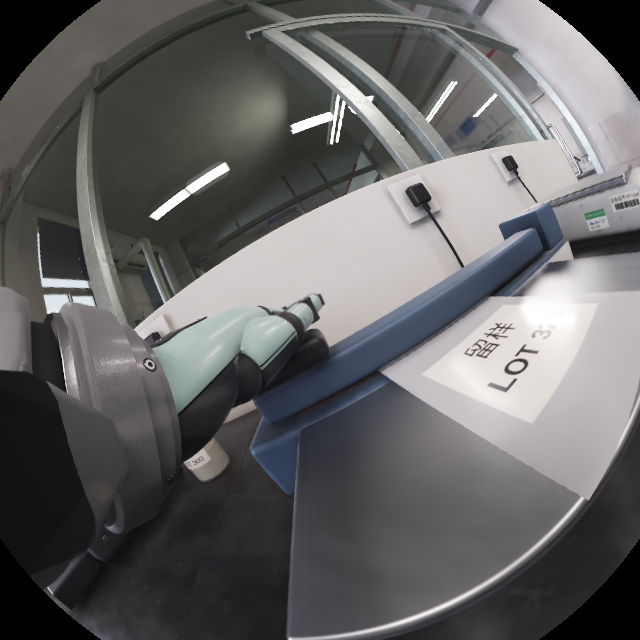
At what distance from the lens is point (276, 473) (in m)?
0.129

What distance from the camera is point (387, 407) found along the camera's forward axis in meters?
0.102

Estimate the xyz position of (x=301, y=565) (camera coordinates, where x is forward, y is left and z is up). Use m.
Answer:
(0.039, 0.005, -0.068)

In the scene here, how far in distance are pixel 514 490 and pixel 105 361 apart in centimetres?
9.4

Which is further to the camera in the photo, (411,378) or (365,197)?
(365,197)

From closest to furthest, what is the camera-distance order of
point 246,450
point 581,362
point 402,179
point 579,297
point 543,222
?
point 581,362 < point 579,297 < point 543,222 < point 246,450 < point 402,179

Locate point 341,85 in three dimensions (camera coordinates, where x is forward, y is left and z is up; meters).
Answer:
(0.465, -0.067, 0.734)

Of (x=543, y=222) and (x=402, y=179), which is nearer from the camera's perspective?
(x=543, y=222)

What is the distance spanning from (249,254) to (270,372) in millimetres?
326

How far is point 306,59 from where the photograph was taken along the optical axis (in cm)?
44.7

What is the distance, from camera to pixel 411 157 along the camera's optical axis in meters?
0.494

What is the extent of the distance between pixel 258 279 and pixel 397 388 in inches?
12.59

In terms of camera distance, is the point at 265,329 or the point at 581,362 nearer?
the point at 581,362

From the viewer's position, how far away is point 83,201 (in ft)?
1.585

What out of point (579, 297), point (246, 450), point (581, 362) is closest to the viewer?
point (581, 362)

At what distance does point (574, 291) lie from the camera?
0.071 meters

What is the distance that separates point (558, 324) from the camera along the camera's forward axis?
0.066 meters

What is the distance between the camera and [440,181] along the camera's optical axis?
377 millimetres

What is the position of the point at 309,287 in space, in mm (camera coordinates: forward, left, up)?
(384, 17, 54)

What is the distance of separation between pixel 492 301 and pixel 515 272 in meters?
0.043

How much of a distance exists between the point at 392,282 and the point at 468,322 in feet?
0.891

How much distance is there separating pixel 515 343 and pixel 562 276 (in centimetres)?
7.9

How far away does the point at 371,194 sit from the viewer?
1.230 feet
